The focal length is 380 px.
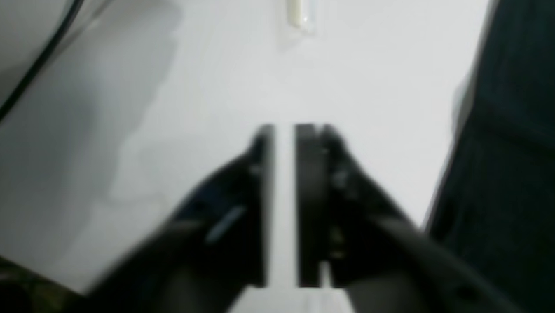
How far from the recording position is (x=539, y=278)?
223 mm

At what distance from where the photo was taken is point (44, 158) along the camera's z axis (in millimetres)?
282

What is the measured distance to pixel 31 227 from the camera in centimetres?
27.0

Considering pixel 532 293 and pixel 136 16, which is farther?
pixel 136 16

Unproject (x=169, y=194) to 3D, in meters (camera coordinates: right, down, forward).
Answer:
(-0.073, 0.026, 0.263)

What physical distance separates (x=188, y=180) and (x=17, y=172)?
12.8 centimetres

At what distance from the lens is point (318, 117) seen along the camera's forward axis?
263 mm

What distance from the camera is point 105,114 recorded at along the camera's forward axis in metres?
0.285

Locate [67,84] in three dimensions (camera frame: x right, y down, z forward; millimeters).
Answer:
(-159, -55, 295)

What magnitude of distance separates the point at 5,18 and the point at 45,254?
0.194m

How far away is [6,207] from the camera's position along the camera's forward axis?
27.7cm

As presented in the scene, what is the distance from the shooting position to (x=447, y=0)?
27.5cm

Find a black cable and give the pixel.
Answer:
(25, 86)

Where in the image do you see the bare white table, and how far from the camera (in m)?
(187,92), 0.281 m

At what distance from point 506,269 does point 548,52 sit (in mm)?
152

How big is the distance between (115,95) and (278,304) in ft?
0.624

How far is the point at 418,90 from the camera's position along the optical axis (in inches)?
10.20
